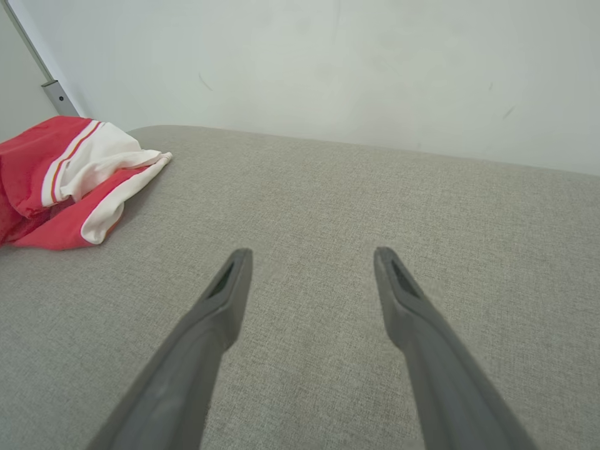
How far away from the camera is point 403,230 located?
25.2 cm

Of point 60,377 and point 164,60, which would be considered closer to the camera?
point 60,377

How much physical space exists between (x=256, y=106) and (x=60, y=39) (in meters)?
0.580

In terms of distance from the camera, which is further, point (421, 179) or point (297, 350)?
point (421, 179)

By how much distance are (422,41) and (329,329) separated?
0.415 metres

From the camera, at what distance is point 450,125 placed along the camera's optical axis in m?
0.464

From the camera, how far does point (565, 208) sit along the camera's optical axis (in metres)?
0.251

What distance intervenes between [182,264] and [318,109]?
1.327 feet

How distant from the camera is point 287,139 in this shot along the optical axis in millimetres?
435

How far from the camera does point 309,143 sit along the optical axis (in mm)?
410

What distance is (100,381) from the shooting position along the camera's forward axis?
0.209m

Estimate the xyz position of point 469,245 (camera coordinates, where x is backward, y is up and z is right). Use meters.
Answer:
(-0.231, -0.016, 0.132)

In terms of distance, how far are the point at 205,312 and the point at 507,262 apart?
0.222 m

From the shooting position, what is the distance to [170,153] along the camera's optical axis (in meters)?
0.412

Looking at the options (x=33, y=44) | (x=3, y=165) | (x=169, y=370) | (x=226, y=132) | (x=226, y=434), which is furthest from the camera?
(x=33, y=44)

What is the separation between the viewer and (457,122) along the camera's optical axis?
45.6 cm

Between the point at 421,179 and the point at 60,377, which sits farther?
the point at 421,179

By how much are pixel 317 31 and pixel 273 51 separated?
0.092 m

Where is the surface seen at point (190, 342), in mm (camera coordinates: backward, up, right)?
(-71, -27, -25)

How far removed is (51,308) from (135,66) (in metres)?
0.641

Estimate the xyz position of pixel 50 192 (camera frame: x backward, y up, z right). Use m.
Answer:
(-0.298, 0.031, -0.234)

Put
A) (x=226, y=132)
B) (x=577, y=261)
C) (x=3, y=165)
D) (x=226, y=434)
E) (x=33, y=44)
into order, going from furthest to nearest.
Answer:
(x=33, y=44), (x=226, y=132), (x=3, y=165), (x=577, y=261), (x=226, y=434)

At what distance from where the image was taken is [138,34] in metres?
0.643
